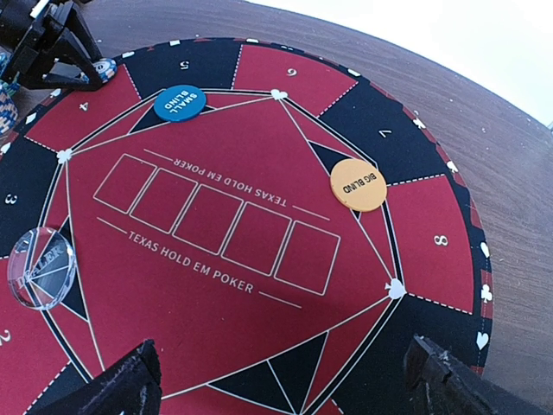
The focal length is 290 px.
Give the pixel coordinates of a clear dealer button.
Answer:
(41, 267)

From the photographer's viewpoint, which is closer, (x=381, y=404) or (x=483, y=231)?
(x=381, y=404)

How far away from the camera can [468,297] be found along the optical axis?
19.7 cm

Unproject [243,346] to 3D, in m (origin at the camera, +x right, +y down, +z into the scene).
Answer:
(-0.023, 0.085, 0.163)

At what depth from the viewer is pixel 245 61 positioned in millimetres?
293

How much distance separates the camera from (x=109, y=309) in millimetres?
159

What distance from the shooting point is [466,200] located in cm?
24.5

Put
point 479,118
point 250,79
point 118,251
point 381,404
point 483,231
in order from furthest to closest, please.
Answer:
point 479,118, point 250,79, point 483,231, point 118,251, point 381,404

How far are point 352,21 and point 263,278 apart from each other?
16.47 inches

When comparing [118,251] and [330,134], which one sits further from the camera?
[330,134]

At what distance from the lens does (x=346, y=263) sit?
0.199 meters

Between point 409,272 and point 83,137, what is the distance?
0.969 feet

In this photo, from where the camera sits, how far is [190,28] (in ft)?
1.063

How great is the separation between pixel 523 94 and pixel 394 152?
1.264 ft

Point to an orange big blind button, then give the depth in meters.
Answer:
(358, 184), 0.228 meters

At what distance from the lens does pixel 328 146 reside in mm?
248

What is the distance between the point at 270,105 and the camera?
0.861 feet

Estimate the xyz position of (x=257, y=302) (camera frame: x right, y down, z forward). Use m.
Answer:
(-0.015, 0.061, 0.178)

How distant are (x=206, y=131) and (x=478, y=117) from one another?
1.145ft
